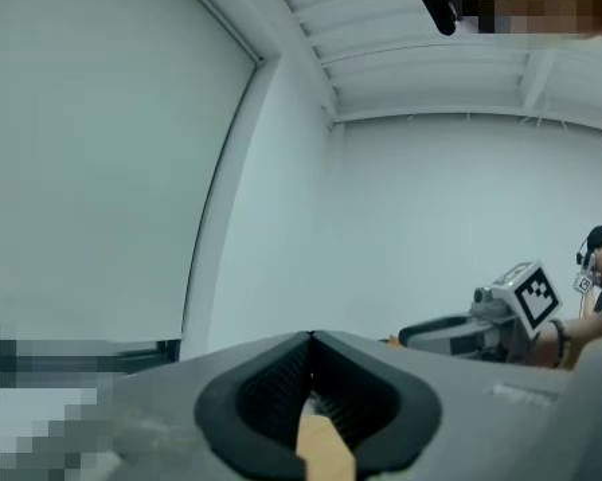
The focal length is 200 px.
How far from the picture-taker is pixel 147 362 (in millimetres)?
889

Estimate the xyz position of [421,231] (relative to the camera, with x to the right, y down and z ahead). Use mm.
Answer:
(974, -59, 1501)

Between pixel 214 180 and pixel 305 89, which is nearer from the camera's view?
pixel 214 180

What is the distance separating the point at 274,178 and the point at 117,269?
993 mm

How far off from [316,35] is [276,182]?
128.1 centimetres

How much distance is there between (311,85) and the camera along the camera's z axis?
1.500 meters

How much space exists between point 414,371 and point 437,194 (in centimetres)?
183.4

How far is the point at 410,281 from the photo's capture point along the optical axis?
58.36 inches

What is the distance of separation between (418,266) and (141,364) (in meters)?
1.943

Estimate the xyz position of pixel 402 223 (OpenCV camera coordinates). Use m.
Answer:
(0.845, -0.132, 1.579)

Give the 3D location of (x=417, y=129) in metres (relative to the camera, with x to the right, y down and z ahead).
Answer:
(1.119, -1.047, 1.613)

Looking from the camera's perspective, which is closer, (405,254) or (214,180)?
(214,180)

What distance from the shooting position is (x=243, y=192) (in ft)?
3.442

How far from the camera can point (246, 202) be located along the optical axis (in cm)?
107.7

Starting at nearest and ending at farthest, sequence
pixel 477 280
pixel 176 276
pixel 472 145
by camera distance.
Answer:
1. pixel 176 276
2. pixel 477 280
3. pixel 472 145

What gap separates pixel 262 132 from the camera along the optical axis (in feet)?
3.650

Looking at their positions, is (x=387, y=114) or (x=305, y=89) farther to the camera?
(x=387, y=114)

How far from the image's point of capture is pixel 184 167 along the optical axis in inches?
35.96

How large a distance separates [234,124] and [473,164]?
1.935 m

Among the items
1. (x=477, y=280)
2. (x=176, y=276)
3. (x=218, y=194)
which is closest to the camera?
(x=176, y=276)

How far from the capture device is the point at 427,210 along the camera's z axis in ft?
4.918

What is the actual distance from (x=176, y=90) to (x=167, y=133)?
24.4 centimetres

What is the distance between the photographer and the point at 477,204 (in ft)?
4.315
